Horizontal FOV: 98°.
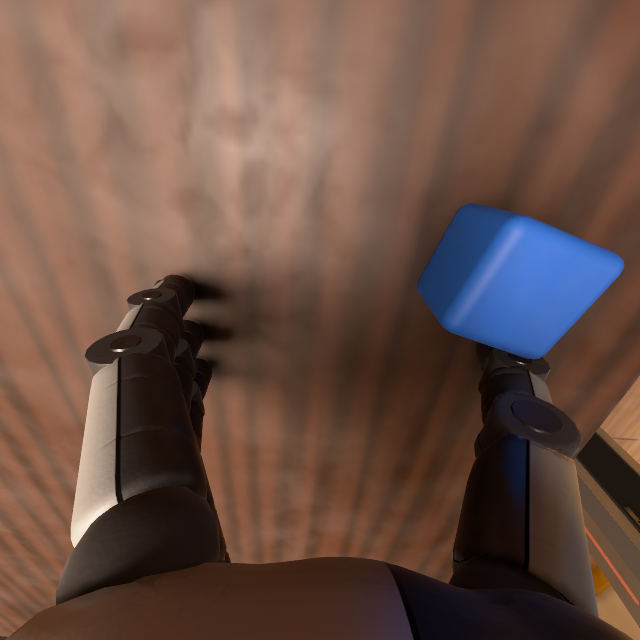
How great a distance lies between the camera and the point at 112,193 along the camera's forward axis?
4.36 inches

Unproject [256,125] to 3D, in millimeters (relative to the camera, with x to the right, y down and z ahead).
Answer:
(-23, -69, 98)

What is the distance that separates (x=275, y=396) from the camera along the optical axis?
0.526 ft

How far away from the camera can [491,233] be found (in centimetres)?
8.1

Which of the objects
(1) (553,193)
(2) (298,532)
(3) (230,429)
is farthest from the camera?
(2) (298,532)

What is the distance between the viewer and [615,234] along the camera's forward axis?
4.36 inches

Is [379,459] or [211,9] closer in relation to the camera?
[211,9]

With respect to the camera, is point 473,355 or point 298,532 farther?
point 298,532

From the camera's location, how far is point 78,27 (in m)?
0.09

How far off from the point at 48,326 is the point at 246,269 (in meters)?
0.11

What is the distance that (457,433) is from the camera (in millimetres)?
169

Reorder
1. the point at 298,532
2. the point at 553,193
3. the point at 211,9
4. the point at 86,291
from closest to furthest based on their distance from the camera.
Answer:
the point at 211,9, the point at 553,193, the point at 86,291, the point at 298,532

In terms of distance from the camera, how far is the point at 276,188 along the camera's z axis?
4.23 inches

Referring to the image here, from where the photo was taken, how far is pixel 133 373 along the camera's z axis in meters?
0.06

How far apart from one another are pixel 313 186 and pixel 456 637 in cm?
11.6

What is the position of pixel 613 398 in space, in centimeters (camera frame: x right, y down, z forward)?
(16.2, 4.3, 15.1)

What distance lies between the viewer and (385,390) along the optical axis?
15.5 centimetres

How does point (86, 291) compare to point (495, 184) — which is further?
point (86, 291)

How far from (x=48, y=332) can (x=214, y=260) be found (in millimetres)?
104

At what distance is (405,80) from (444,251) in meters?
0.06

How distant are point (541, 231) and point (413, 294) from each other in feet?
0.18

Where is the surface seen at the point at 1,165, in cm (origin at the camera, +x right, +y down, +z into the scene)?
(-12.5, -6.0, 10.7)

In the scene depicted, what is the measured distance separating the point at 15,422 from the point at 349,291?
23.5 centimetres
